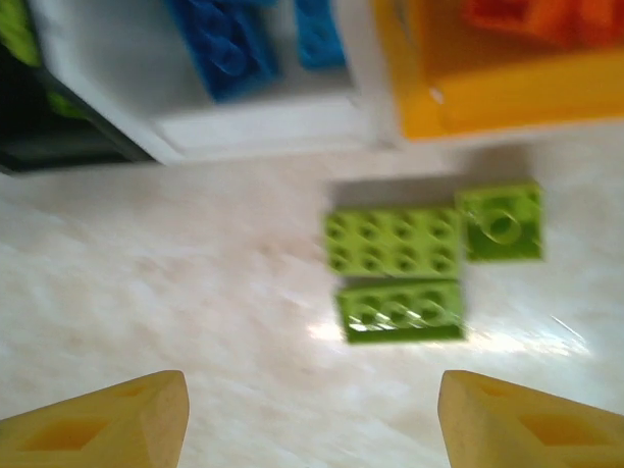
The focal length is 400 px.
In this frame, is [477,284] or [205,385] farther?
[205,385]

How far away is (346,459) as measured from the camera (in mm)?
263

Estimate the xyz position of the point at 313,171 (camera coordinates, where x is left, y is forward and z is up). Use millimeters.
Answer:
(-1, 212, 33)

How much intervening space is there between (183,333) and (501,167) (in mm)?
226

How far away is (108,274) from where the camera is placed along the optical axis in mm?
289

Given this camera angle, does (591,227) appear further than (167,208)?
No

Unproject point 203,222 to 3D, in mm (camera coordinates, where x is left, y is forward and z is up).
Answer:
(67, 246, 7)

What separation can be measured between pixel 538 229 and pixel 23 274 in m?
0.366

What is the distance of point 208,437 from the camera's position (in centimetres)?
30.4

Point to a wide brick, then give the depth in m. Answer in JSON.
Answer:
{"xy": [393, 242], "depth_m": 0.186}

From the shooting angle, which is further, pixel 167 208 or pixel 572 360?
pixel 167 208

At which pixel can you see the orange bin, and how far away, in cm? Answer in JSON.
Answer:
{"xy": [515, 92], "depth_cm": 13.4}

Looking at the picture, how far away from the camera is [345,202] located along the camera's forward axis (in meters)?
0.211

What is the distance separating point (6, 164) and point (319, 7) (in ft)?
0.659

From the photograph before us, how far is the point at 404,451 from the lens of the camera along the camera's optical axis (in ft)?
0.804

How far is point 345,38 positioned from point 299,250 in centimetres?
13.1

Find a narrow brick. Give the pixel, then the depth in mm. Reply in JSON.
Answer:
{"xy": [401, 309], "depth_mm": 206}

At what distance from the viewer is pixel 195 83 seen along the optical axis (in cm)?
19.9

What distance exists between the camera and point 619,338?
184 mm

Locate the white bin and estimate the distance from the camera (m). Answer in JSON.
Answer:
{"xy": [260, 121], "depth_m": 0.168}

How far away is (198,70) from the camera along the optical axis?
0.204m
